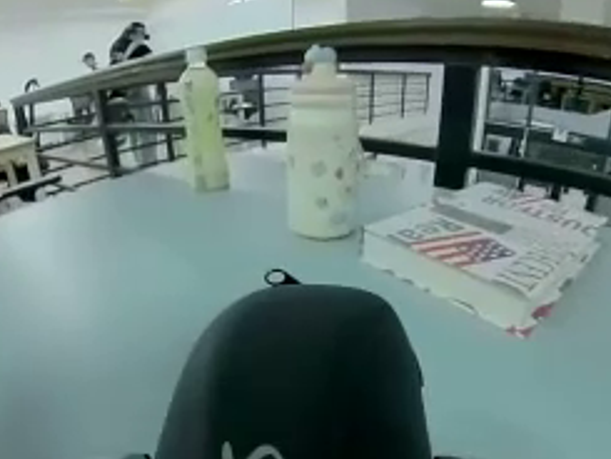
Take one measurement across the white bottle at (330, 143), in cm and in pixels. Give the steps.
Real size ≈ 7.5 cm
Edge pixels: (288, 143), (360, 143)
Apparent size = 360 - 288 = 72 px
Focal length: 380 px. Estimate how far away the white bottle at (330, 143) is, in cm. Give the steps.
Depth = focal length · real size / apparent size = 380 · 7.5 / 72 = 39.6 cm
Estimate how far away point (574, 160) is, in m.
6.550
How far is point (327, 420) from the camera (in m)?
0.089
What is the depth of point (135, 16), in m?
6.508
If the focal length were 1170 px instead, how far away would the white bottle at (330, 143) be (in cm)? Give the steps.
Depth = focal length · real size / apparent size = 1170 · 7.5 / 72 = 121.9 cm
